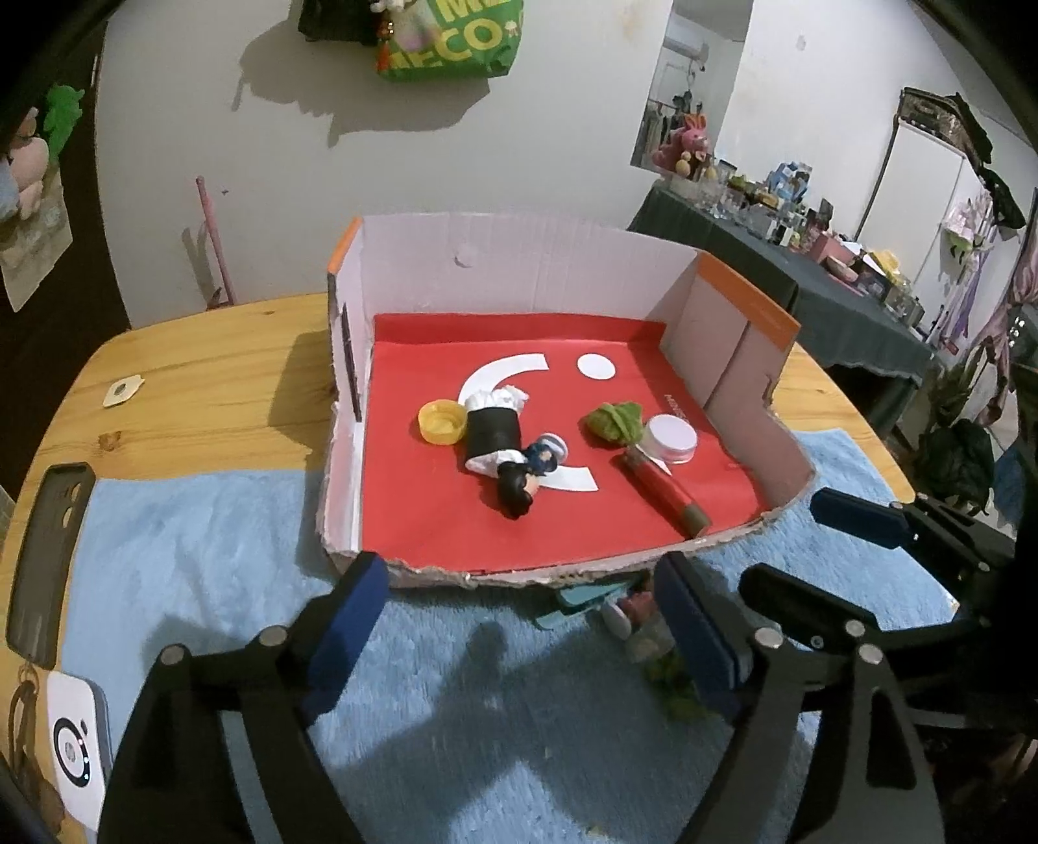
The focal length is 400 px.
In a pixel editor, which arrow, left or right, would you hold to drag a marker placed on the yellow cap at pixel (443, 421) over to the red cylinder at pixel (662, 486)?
Right
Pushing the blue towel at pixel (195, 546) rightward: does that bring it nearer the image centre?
Yes
